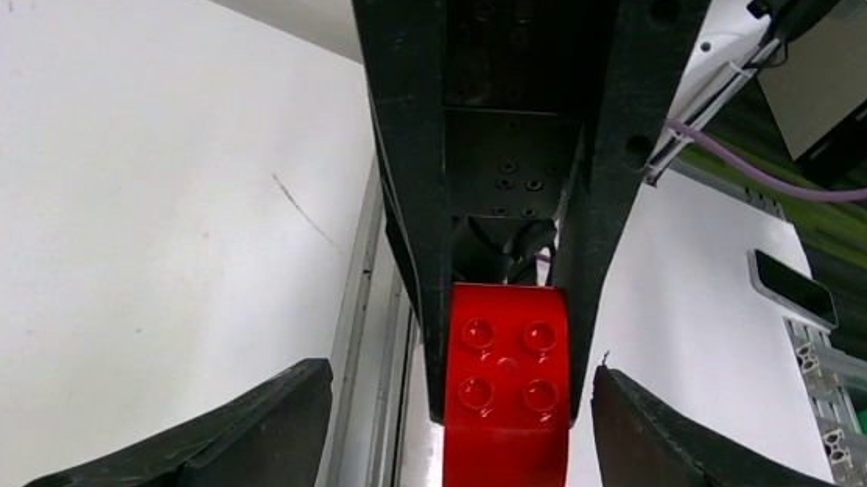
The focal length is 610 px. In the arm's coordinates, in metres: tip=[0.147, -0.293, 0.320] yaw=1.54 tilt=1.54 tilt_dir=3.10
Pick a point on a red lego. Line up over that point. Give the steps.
Red lego: pixel (508, 336)
Spot straight below the gripper: (448, 389)
Gap right in the picture ≈ 0.014 m
Gap up in the picture ≈ 0.016 m
Picture right, in the arm's axes = (cos(yaw), sin(yaw)) = (cos(1.54), sin(1.54)) = (0.031, 1.000)
Picture up, in the arm's axes = (-sin(yaw), cos(yaw)) = (-1.000, 0.031)
Move = gap right × picture right + gap up × picture up = 0.014 × (0.031, 1.000) + 0.016 × (-1.000, 0.031) = (-0.016, 0.014) m
Goal = tip + move = (0.147, -0.293) + (-0.016, 0.014) = (0.131, -0.279) m
Distance to move = √((-0.016)² + 0.014²) = 0.021 m
Already lined up (within 0.02 m)? 0.021 ≥ 0.02, so no
